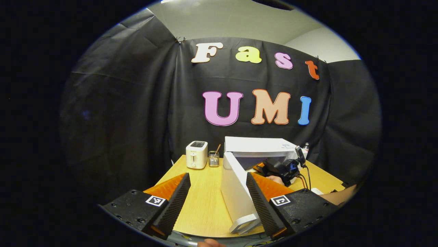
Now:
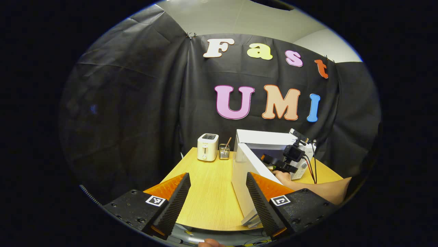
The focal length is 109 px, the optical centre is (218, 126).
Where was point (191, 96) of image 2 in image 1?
[179, 102]
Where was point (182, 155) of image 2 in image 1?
[173, 162]
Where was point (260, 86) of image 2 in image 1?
[249, 91]
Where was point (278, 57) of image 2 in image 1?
[267, 60]
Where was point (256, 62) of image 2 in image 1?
[245, 66]
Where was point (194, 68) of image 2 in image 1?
[183, 73]
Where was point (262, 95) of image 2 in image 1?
[251, 100]
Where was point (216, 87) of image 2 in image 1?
[204, 94]
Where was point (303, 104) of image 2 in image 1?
[294, 108]
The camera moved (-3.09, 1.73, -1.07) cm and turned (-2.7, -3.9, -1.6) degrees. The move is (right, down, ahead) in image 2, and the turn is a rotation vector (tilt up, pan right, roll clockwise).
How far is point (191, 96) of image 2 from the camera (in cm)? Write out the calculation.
Same point in image 1: (179, 102)
Lens distortion: too large to triangulate
Depth by eye ≈ 85.3 cm
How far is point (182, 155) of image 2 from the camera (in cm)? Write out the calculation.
Same point in image 1: (173, 162)
Lens distortion: too large to triangulate
Depth by eye ≈ 95.7 cm
